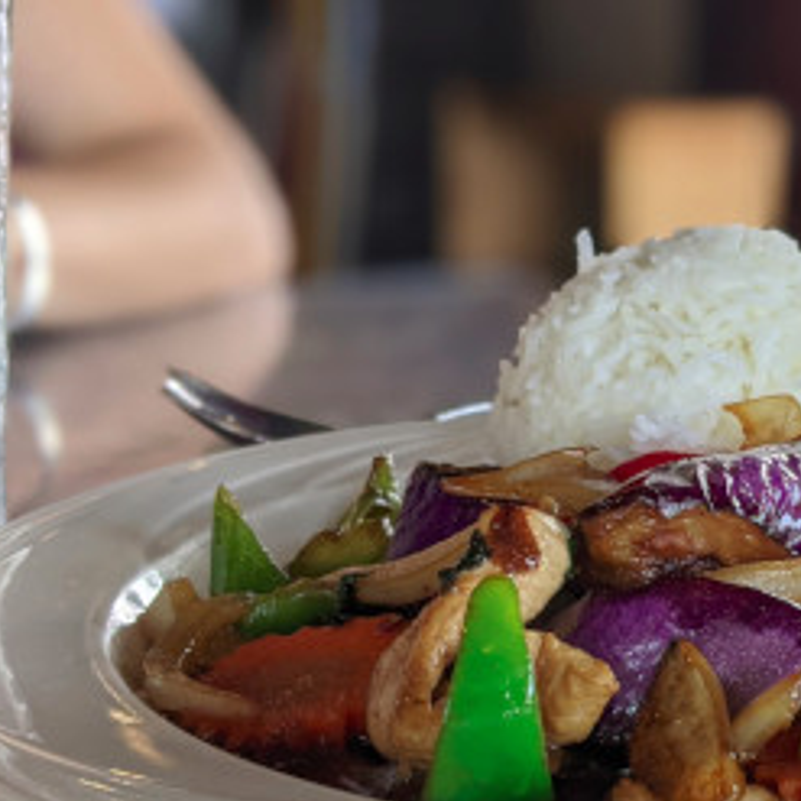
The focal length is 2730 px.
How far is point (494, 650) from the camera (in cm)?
40.1
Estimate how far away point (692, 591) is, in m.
0.447
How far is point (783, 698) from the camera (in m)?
0.432
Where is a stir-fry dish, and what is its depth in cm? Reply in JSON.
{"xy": [737, 640], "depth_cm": 44.3}
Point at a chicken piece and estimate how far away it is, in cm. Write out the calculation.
Pixel: (442, 630)
Opposite edges: (374, 744), (546, 514)
Size in pixels = sqrt((546 - 374)^2 + (744 - 514)^2) = 287 px
True size: about 4.4 cm
Distance from the camera = focal length * true size / size in pixels = 2730 * 4.4 / 287 = 41.9 cm
